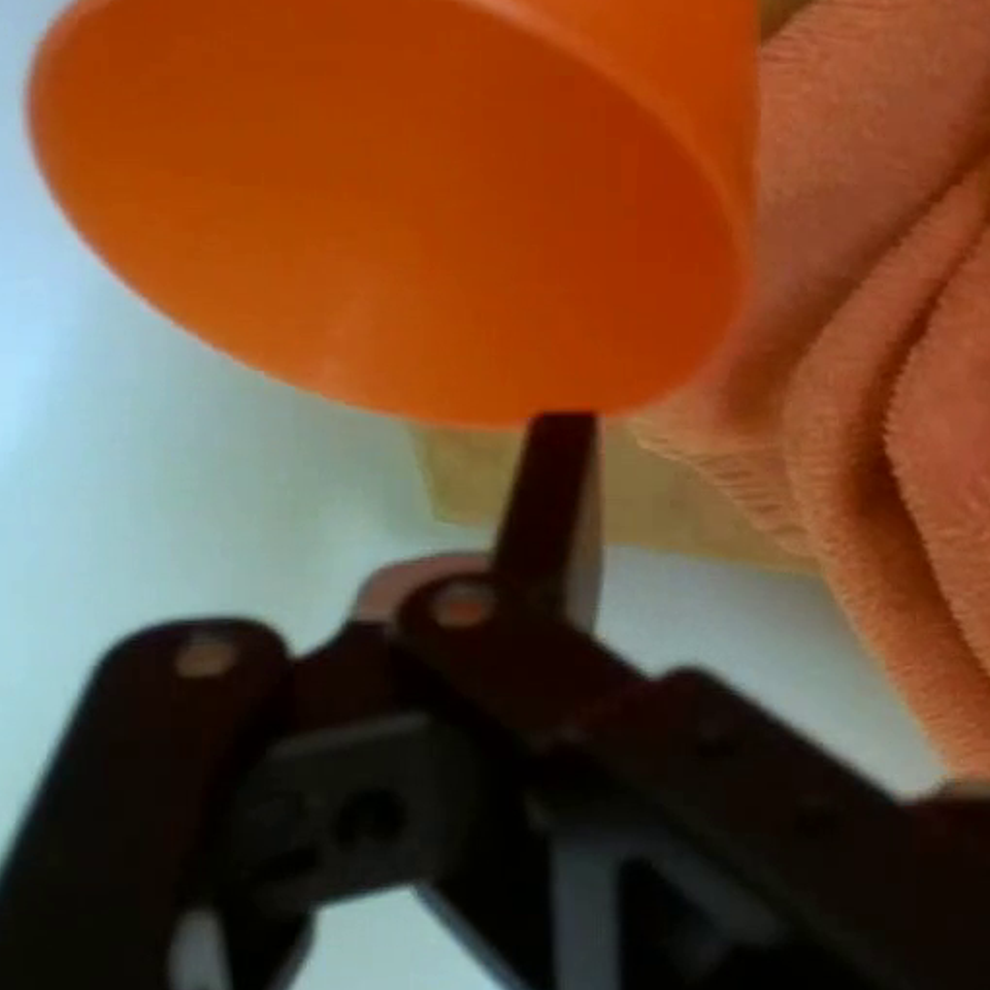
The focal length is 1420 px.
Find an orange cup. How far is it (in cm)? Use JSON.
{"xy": [393, 92], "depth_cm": 19.1}
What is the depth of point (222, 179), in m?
0.172
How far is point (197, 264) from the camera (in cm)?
17.2
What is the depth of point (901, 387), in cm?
23.1
